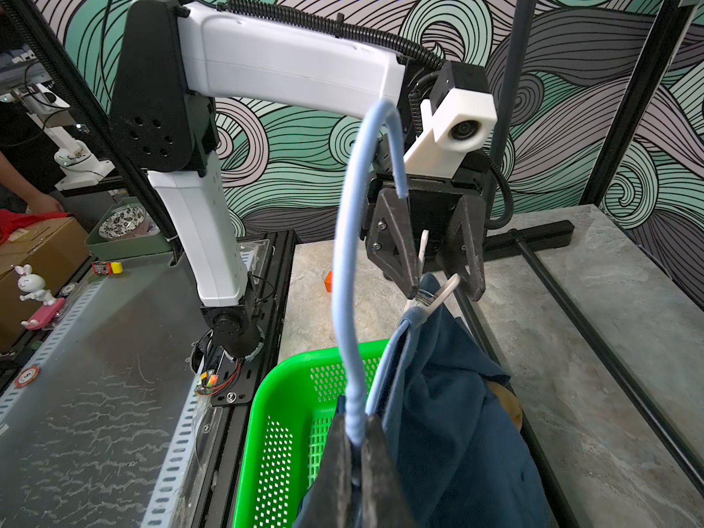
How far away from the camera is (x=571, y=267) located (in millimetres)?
581

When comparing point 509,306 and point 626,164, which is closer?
point 509,306

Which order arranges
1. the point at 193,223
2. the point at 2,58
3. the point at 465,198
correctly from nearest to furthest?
the point at 465,198, the point at 193,223, the point at 2,58

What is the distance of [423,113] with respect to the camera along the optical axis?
22.6 centimetres

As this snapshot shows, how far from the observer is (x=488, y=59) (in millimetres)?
530

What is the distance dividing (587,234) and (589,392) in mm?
349

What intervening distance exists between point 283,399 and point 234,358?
0.162m

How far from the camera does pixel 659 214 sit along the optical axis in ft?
1.858

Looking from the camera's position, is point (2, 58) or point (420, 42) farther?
point (2, 58)

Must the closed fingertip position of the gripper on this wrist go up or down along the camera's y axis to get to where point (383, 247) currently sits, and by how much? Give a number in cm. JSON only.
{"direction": "up", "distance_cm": 6.4}

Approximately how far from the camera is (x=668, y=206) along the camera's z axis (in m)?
0.549

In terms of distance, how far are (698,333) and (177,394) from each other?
0.845 meters

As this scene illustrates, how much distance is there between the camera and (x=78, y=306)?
69.5cm

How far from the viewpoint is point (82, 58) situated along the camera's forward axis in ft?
1.703

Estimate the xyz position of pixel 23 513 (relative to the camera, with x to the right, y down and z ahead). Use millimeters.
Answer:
(-460, 325, 419)

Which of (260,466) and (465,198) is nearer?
(465,198)

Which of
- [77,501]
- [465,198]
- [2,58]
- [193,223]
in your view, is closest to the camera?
[465,198]

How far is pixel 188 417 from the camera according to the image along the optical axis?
18.81 inches

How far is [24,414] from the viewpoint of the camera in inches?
20.59

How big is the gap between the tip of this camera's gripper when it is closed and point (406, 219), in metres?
0.158

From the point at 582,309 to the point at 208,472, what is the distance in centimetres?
64.5

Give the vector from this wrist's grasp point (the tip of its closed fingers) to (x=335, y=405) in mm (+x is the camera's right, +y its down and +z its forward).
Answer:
(-25, 151, 356)

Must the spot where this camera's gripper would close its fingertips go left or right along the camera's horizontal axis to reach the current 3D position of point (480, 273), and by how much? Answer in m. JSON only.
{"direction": "right", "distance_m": 0.093}

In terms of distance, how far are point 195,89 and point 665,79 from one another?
2.502ft

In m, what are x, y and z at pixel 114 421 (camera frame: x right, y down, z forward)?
(-0.391, 0.242, 0.490)

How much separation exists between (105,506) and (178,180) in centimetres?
43.6

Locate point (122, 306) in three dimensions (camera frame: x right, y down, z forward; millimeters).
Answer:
(-522, 91, 675)
